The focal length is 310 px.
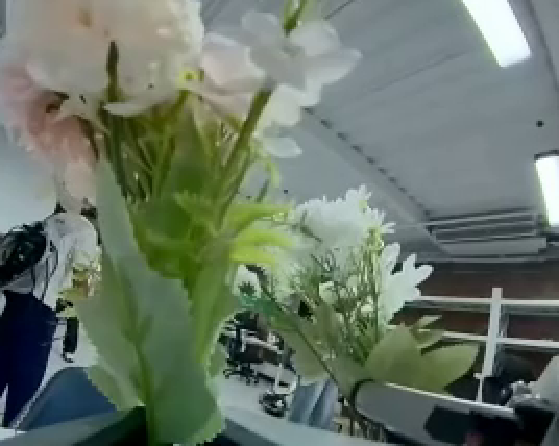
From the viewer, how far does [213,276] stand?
92 millimetres

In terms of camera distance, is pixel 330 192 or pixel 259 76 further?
pixel 330 192

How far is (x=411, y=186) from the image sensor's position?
3774 mm

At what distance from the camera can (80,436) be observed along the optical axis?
6.2cm

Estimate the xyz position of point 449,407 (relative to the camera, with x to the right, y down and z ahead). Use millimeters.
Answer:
(110, 106, 176)

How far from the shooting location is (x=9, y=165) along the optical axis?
336.1 cm

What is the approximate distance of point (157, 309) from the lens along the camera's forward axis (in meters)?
0.077

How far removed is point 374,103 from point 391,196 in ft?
4.534

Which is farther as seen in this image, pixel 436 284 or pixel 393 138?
pixel 436 284

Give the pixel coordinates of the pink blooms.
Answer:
(119, 42)

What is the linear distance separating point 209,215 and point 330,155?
10.601 ft

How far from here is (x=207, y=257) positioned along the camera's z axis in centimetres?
9.1

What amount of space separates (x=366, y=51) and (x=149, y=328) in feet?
8.282

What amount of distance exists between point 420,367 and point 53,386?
1.920 feet

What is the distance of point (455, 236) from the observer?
4186 mm

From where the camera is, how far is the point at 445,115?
8.602 ft

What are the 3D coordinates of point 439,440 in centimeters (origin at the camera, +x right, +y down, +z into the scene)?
(10.6, 12.6, 17.0)

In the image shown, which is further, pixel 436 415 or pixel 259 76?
pixel 436 415
